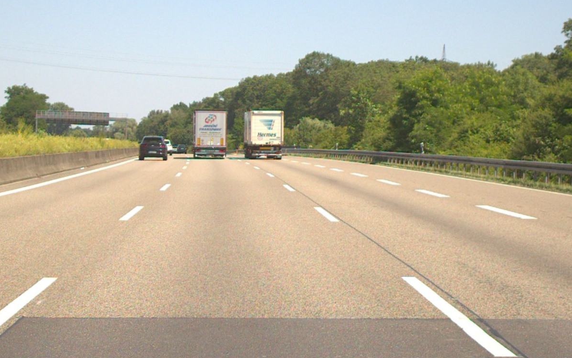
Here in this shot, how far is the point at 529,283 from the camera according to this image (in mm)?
17146

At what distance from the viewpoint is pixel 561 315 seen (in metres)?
14.1

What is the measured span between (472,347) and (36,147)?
50.0m

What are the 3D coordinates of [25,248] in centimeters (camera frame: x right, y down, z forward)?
(-340, 91, 2144)

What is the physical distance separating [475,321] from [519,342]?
4.55ft

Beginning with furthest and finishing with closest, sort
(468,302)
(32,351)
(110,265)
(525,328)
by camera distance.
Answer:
1. (110,265)
2. (468,302)
3. (525,328)
4. (32,351)

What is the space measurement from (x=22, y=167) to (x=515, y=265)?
122 feet

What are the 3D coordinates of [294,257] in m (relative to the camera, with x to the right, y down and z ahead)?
(0.10, 0.96, 20.12)

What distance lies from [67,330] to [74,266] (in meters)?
6.20

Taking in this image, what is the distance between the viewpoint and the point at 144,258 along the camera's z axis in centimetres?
1980

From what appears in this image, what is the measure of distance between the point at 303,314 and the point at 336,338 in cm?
162

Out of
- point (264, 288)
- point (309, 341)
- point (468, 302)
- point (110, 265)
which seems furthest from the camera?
point (110, 265)

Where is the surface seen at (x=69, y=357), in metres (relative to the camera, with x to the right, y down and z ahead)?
(-1.47, 1.21, 11.18)

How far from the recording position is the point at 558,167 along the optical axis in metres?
53.5

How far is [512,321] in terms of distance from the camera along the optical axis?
13587mm

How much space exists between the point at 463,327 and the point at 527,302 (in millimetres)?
2233

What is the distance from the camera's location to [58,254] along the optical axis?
806 inches

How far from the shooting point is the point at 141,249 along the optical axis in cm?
2163

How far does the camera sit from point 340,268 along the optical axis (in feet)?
61.6

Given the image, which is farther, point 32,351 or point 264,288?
point 264,288

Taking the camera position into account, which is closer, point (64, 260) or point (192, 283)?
point (192, 283)

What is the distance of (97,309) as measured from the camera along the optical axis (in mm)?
14181

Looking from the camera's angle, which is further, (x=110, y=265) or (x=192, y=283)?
(x=110, y=265)
